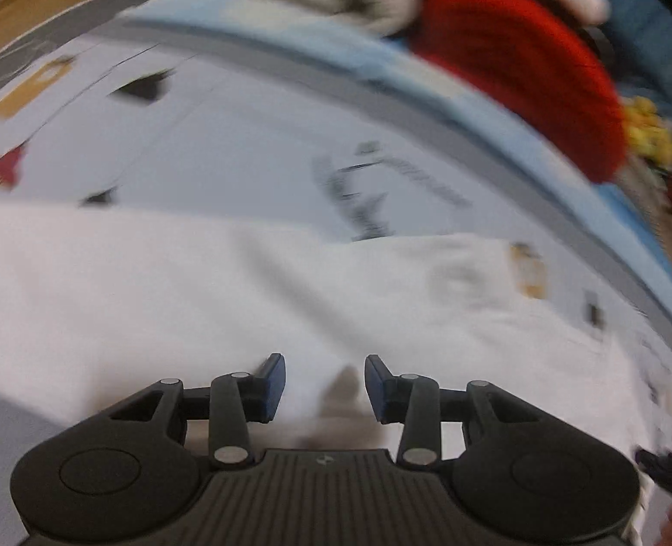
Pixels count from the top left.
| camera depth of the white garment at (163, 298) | 17.7 cm |
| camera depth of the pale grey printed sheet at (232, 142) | 25.3 cm |
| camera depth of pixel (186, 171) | 22.4 cm |
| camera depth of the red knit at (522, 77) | 45.8 cm |
